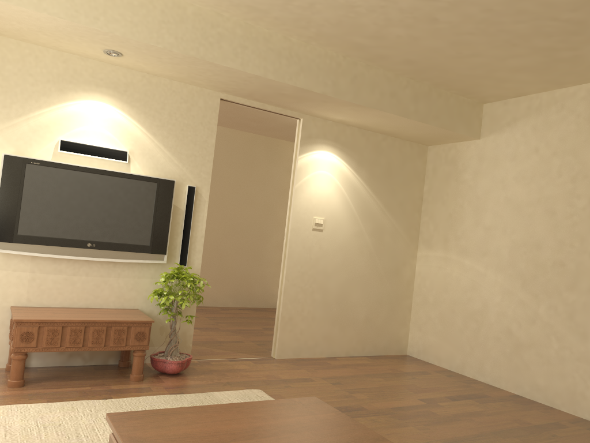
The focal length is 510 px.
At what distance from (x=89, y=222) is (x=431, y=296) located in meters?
3.90

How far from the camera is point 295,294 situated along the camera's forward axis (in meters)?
5.46

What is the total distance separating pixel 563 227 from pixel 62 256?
4.46 m

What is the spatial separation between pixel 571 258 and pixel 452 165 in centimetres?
181

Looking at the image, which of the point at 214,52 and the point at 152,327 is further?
the point at 152,327

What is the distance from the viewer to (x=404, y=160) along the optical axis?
619cm

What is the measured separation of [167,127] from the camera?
185 inches

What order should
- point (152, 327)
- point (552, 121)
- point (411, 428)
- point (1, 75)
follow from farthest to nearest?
point (552, 121) > point (152, 327) > point (1, 75) > point (411, 428)

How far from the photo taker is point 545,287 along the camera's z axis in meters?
4.86

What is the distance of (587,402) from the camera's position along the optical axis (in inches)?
174

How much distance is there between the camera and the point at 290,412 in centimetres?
237

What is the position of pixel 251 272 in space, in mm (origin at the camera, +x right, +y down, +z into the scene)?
(-748, 877, 8792)

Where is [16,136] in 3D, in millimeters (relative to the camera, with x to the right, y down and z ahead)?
(-2219, -672, 4070)

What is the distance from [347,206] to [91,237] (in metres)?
2.76

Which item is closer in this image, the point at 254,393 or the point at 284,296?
the point at 254,393

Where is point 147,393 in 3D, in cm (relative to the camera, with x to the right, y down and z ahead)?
(-111, 129, 385)

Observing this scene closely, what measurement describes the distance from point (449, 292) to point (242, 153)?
4.32 metres

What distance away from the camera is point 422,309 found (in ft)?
20.3

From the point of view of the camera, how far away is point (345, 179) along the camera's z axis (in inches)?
226

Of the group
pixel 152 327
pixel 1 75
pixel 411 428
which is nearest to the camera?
pixel 411 428

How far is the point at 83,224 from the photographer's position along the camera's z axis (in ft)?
13.9

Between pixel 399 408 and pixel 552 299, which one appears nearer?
pixel 399 408

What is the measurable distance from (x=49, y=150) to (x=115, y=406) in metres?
2.12
